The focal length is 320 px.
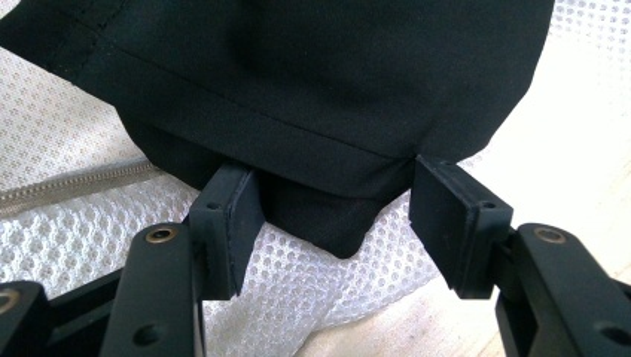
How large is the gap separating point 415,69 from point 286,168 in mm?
43

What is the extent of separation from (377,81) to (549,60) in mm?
107

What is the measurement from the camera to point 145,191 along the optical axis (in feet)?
0.32

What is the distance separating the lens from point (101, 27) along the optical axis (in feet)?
0.24

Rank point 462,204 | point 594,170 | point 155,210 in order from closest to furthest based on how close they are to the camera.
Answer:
1. point 462,204
2. point 155,210
3. point 594,170

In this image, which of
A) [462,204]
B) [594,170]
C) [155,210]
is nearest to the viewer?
[462,204]

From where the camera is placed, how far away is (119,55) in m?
0.07

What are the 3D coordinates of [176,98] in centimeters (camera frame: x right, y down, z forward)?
(-3.4, -2.0, 8.0)

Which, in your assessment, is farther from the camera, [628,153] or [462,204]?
[628,153]

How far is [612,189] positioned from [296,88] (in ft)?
0.47

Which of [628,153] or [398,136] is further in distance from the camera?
[628,153]

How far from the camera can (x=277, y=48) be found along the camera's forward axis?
0.08 m

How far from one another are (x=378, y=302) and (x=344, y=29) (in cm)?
8.7

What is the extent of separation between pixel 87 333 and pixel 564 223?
15.8 centimetres

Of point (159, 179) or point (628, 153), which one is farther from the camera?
point (628, 153)

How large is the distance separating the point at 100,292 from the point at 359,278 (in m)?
0.07

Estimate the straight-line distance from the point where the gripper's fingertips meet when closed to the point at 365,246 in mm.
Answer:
30

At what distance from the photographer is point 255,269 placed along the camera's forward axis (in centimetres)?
10.0

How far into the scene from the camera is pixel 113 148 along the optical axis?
103mm

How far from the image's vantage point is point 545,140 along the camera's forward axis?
0.14 meters

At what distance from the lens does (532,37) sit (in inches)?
3.83

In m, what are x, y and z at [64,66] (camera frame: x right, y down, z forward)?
(-0.057, -0.025, 0.072)

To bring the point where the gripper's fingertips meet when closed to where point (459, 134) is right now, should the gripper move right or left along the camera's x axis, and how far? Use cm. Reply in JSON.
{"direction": "right", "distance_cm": 3.9}

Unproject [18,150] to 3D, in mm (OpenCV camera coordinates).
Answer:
(-97, -9, 105)

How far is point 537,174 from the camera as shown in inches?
5.16

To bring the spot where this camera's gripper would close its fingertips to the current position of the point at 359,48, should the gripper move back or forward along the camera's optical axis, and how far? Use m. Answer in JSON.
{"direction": "back", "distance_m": 0.026}

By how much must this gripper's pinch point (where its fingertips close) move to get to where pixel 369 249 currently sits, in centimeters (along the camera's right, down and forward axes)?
(1.3, 2.8, 0.1)
